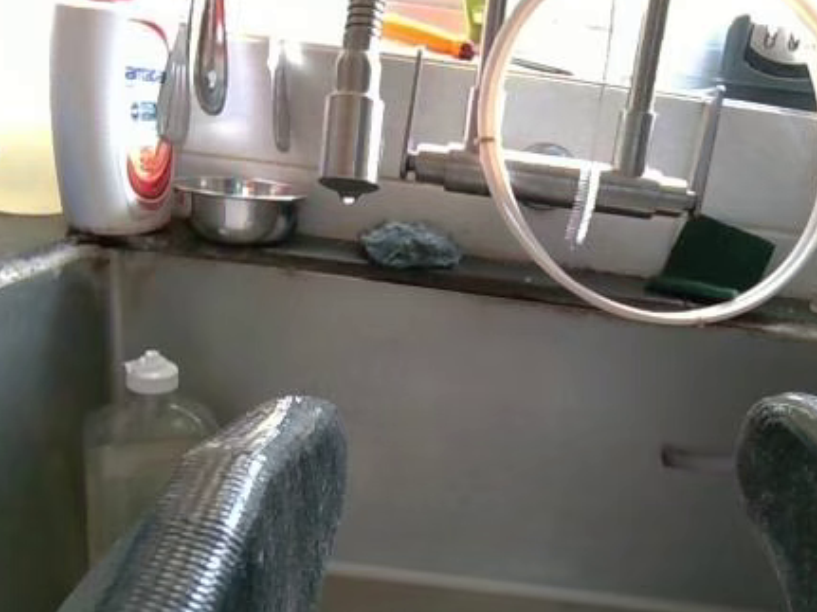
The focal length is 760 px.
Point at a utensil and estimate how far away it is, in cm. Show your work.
Position in the image: (234, 211)
Edges: (190, 206), (296, 215)
Size in pixels = sqrt((296 - 190)^2 + (215 - 206)^2) = 106 px
Physical size ≈ 6.5 cm
Depth = focal length * physical size / size in pixels = 760 * 6.5 / 106 = 46.6 cm
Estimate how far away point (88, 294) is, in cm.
46.2
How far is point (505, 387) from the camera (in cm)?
50.9
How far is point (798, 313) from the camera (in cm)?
51.1
